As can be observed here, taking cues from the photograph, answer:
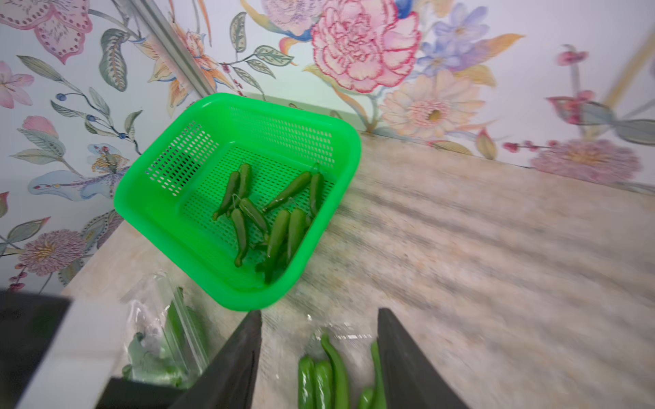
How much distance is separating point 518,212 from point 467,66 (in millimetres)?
192

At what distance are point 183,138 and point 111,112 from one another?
16.1 centimetres

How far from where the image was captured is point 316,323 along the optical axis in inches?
11.85

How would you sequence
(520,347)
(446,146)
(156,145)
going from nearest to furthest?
(520,347), (446,146), (156,145)

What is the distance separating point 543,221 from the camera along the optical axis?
0.968 feet

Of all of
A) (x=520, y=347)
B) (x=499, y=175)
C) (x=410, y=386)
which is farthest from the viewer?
(x=499, y=175)

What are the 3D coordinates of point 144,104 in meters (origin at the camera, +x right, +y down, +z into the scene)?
(-0.383, -0.187, 0.502)

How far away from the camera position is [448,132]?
0.351 meters

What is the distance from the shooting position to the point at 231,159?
49.2 centimetres

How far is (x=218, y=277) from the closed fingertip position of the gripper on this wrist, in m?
0.215

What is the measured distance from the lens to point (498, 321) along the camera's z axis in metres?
0.257

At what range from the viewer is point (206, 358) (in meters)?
0.273

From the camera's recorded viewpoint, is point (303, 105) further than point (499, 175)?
Yes

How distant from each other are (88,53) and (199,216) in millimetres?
332

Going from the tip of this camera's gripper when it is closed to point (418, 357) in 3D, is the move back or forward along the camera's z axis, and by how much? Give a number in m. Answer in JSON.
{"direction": "back", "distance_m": 0.027}

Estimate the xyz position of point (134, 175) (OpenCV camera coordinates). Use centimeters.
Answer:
(-32.2, -3.3, 39.8)

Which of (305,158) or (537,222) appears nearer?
(537,222)

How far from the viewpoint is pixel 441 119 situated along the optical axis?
0.341 m

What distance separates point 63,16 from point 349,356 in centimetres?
65.1

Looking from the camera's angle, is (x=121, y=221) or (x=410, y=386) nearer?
(x=410, y=386)

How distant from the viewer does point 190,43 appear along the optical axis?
500 mm

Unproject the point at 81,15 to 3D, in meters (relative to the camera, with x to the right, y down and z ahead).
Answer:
(-0.407, -0.287, 0.390)

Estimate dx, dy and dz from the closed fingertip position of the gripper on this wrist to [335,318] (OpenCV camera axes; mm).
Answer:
(20, 98, 204)

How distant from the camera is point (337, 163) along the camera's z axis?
380mm

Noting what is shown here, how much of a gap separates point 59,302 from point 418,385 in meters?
0.114

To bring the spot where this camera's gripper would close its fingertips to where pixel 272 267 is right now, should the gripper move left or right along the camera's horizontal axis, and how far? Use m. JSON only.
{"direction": "left", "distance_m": 0.067}

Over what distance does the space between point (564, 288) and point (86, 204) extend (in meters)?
0.794
